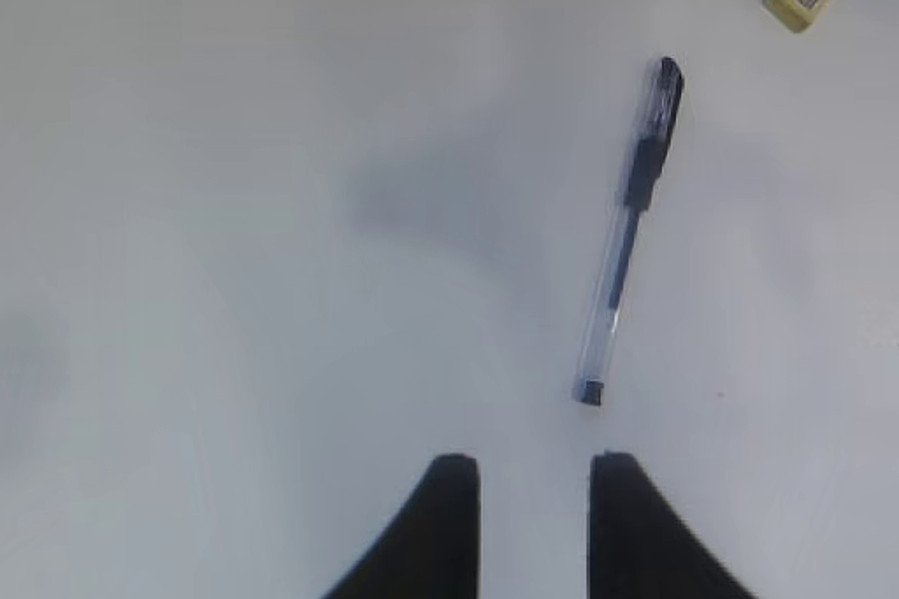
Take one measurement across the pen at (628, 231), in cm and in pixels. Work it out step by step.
Physical size ≈ 14.7 cm
Opposite edges: (583, 403), (674, 62)
Apparent size = √((674 - 583)² + (403 - 62)²) = 353 px
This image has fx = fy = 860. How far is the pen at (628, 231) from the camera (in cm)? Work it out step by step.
Depth = focal length × physical size / apparent size = 860 × 14.7 / 353 = 35.8 cm
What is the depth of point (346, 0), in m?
0.333
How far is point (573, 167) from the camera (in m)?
0.349
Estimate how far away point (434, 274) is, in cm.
32.5
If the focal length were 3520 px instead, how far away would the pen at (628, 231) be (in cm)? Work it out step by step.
Depth = focal length × physical size / apparent size = 3520 × 14.7 / 353 = 146.6 cm
